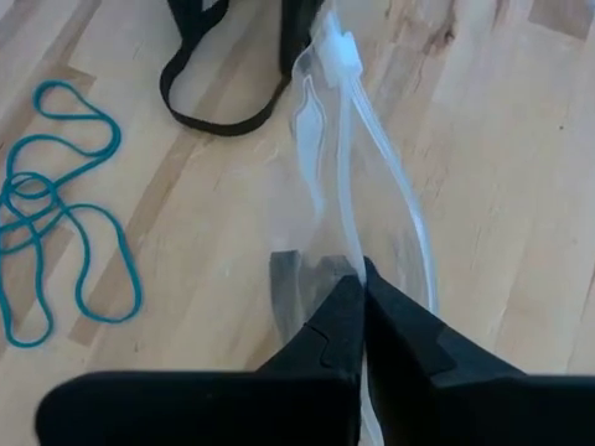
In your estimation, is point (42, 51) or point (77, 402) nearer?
point (77, 402)

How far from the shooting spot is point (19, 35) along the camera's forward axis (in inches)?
11.59

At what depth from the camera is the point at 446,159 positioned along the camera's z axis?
0.259 m

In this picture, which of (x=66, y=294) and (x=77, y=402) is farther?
(x=66, y=294)

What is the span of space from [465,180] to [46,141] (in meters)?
0.277

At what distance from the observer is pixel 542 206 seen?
248 millimetres

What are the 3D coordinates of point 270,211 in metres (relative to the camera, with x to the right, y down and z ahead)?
(-0.016, -0.007, 0.254)

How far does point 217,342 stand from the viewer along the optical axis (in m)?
0.235

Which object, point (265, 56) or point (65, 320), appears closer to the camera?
point (65, 320)

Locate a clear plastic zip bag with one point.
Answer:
[341,161]

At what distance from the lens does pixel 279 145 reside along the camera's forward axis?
0.265 m

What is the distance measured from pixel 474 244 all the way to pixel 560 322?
0.067m

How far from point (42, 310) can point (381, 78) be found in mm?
261

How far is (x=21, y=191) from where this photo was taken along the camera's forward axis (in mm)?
263

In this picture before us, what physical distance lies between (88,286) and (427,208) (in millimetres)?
214

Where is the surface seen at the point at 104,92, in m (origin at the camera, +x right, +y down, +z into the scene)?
(-0.132, -0.090, 0.280)

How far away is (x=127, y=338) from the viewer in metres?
0.238

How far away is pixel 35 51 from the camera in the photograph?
0.954ft
